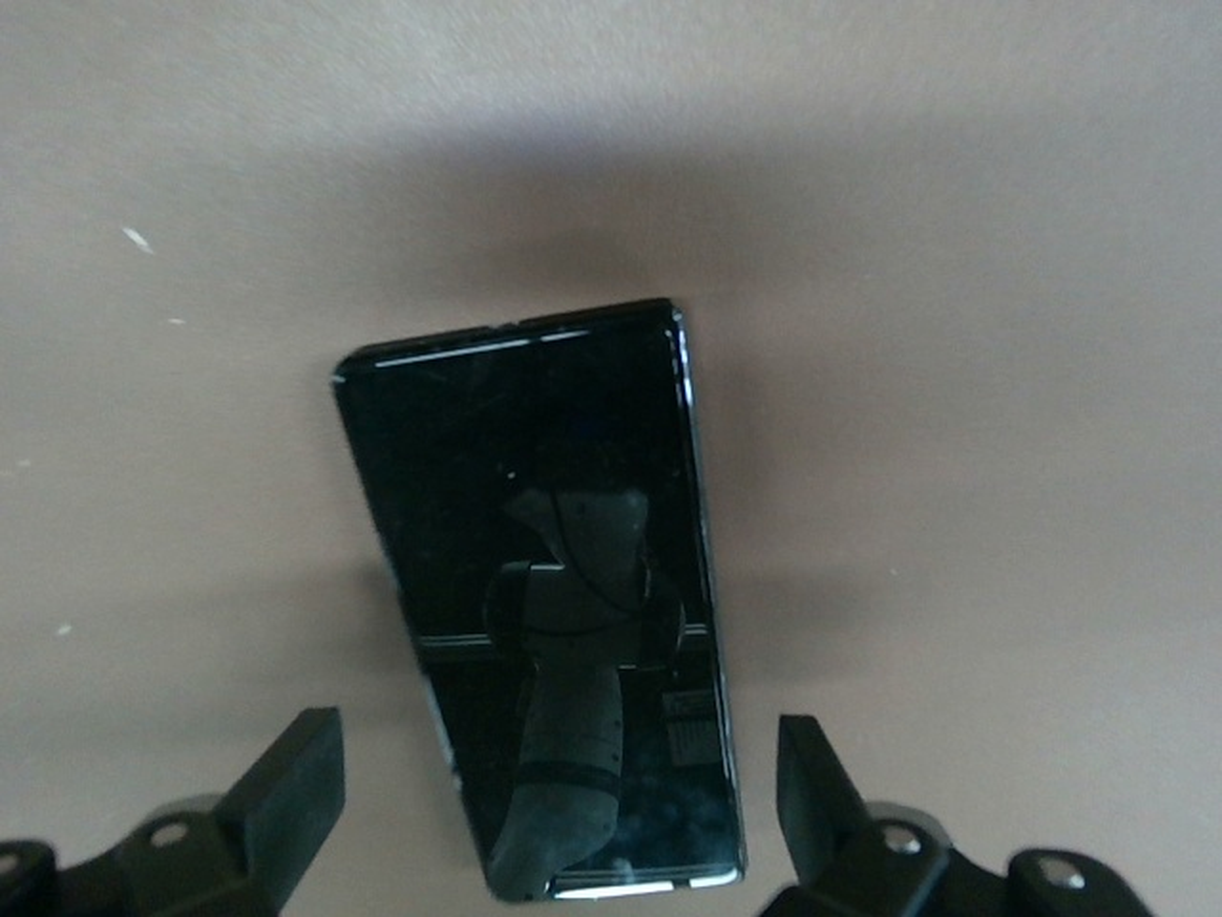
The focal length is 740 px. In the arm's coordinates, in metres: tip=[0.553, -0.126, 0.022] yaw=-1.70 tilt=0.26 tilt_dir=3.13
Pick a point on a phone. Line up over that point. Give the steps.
Phone: at (539, 583)
Where the gripper would land: (568, 695)
Offset right in the picture ≈ -0.005 m
Offset up in the picture ≈ 0.031 m
Picture right, in the arm's axes = (cos(yaw), sin(yaw)) = (cos(-1.70), sin(-1.70)) = (-0.129, -0.992)
Picture up, in the arm's axes = (-sin(yaw), cos(yaw)) = (0.992, -0.129)
Move = offset right × picture right + offset up × picture up = -0.005 × (-0.129, -0.992) + 0.031 × (0.992, -0.129) = (0.031, 0.001) m
Goal = tip + move = (0.553, -0.126) + (0.031, 0.001) = (0.584, -0.125) m
Length of the move = √(0.031² + 0.001²) = 0.031 m
Lined up to begin with (within 0.02 m)? 0.031 ≥ 0.02, so no
